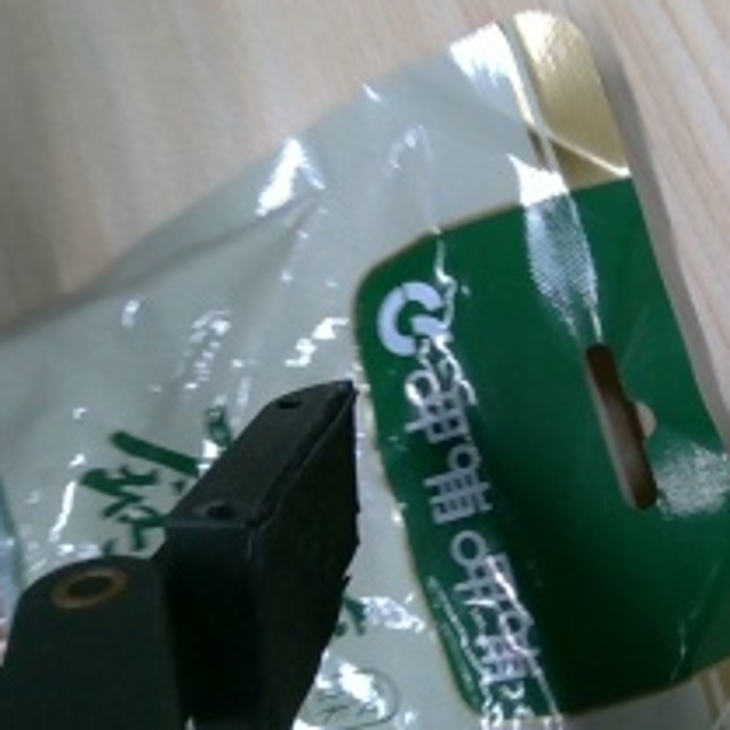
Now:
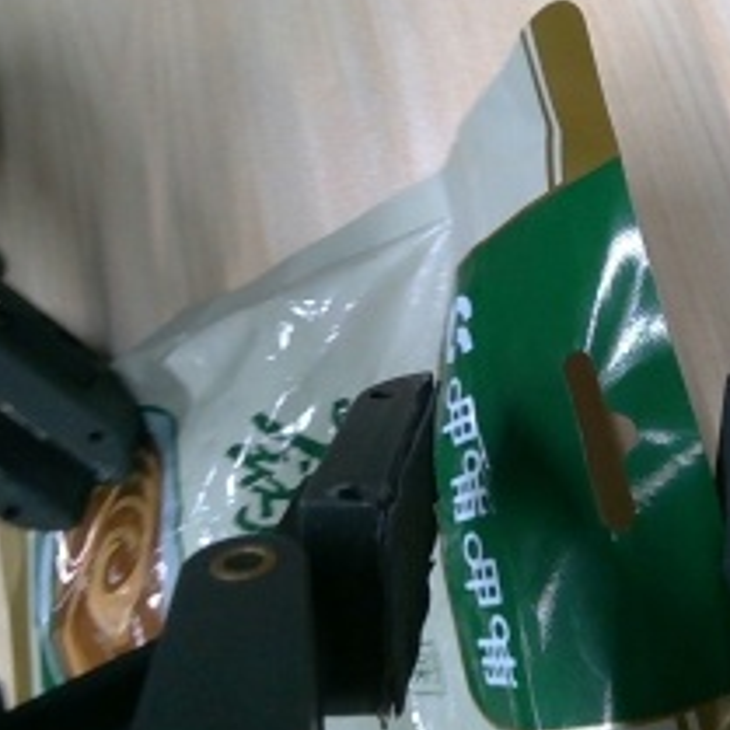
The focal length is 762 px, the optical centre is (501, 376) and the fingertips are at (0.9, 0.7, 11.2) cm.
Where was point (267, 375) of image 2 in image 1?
[110, 386]
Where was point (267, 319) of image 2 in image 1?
[101, 322]
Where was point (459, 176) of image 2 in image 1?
[347, 145]
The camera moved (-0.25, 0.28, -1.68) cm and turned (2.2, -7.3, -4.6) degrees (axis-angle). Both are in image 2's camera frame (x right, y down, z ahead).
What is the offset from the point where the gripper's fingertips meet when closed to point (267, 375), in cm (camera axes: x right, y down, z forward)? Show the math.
Same point in image 1: (110, 386)
Lens distortion: small
With the camera's turn undone = (110, 386) rotated by (-2.2, 7.3, 4.6) degrees = (225, 388)
Shift in x = 225 - 267 = -42 px
Pixels from centre = 225 - 501 = -276 px
Depth = (focal length * move right - pixels from centre * move ahead) / shift = (762 * (-0.25) - (-276) * (-1.68)) / (-42) = (-190.5 - 463.68) / (-42) = -654.18 / (-42) = 15.6 cm
Right of the camera = (x - centre x) * depth / focal length = (267 - 501) * 15.6 / 762 = -4.8 cm
Down from the camera = (y - centre y) * depth / focal length = (375 - 376) * 15.6 / 762 = 0.0 cm
Offset = (right, down, depth) - fingertips = (-4.8, 0.0, 15.6) - (0.9, 0.7, 11.2) = (-5.7, -0.7, 4.4) cm
Is that point where the fingertips would close? no
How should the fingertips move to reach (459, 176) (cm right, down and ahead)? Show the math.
Same point in image 1: (347, 145)
Lens distortion: small
With the camera's turn undone = (347, 145) rotated by (-2.2, 7.3, 4.6) degrees = (464, 173)
Shift in x = 464 - 459 = 5 px, too small to triangulate
Estimated depth: about 14.3 cm
Right of the camera = (x - centre x) * depth / focal length = (459 - 501) * 14.3 / 762 = -0.8 cm
Down from the camera = (y - centre y) * depth / focal length = (176 - 376) * 14.3 / 762 = -3.8 cm
Offset = (right, down, depth) - fingertips = (-0.8, -3.8, 14.3) - (0.9, 0.7, 11.2) = (-1.7, -4.5, 3.1) cm
Is that point where the fingertips would close? no
